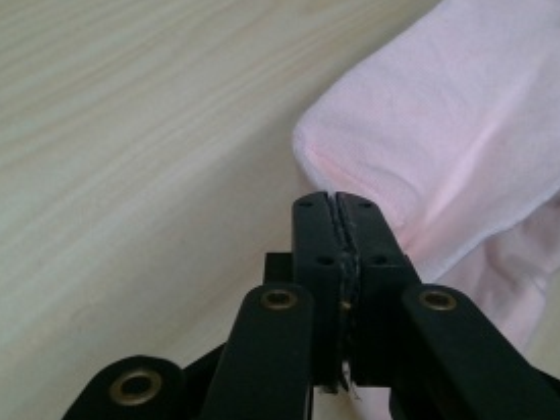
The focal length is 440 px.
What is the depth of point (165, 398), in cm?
5.5
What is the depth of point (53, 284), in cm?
17.5
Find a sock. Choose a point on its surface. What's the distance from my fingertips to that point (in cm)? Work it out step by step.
Where the fingertips would meet: at (331, 237), depth ≈ 11.4 cm
Sock: at (459, 125), depth ≈ 15.9 cm
Forward = object depth - fingertip depth = 15.9 - 11.4 = 4.5 cm
Right of the fingertips ≈ 5.0 cm
Down from the fingertips ≈ -3.7 cm
Total distance = sqrt(forward^2 + right^2 + down^2) = sqrt(4.5^2 + 5.0^2 + (-3.7)^2) = 7.7 cm
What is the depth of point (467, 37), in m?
0.17
